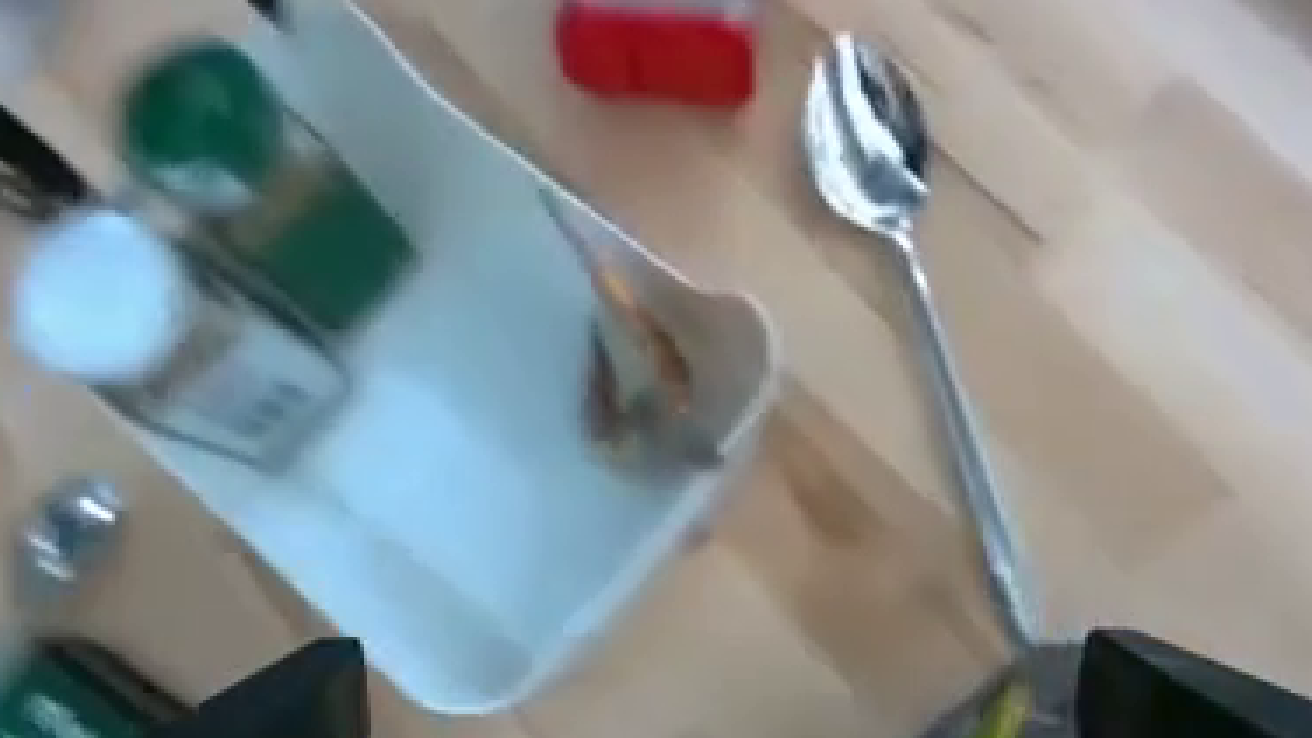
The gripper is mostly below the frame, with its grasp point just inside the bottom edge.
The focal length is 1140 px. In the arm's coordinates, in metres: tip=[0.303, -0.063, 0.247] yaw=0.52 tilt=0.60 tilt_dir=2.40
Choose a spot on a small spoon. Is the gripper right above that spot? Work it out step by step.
Small spoon: pixel (862, 110)
Spot straight below the gripper: (841, 726)
Gap right in the picture ≈ 0.014 m
Gap up in the picture ≈ 0.197 m
Picture right, in the arm's axes = (cos(yaw), sin(yaw)) = (cos(0.52), sin(0.52)) = (0.868, 0.497)
Picture up, in the arm's axes = (-sin(yaw), cos(yaw)) = (-0.497, 0.868)
Move = gap right * picture right + gap up * picture up = 0.014 * (0.868, 0.497) + 0.197 * (-0.497, 0.868) = (-0.086, 0.178) m
Target = tip + move = (0.303, -0.063) + (-0.086, 0.178) = (0.217, 0.115) m
Distance to move = sqrt((-0.086)^2 + 0.178^2) = 0.198 m
Lined up (within 0.02 m)? 0.198 >= 0.02, so no
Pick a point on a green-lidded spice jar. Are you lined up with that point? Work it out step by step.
Green-lidded spice jar: pixel (222, 155)
Spot straight below the gripper: (841, 726)
Gap right in the picture ≈ -0.153 m
Gap up in the picture ≈ 0.145 m
Picture right, in the arm's axes = (cos(yaw), sin(yaw)) = (cos(0.52), sin(0.52)) = (0.868, 0.497)
Picture up, in the arm's axes = (-sin(yaw), cos(yaw)) = (-0.497, 0.868)
Move = gap right * picture right + gap up * picture up = -0.153 * (0.868, 0.497) + 0.145 * (-0.497, 0.868) = (-0.205, 0.050) m
Target = tip + move = (0.303, -0.063) + (-0.205, 0.050) = (0.098, -0.013) m
Distance to move = sqrt((-0.205)^2 + 0.050^2) = 0.211 m
Lined up (within 0.02 m)? 0.211 >= 0.02, so no
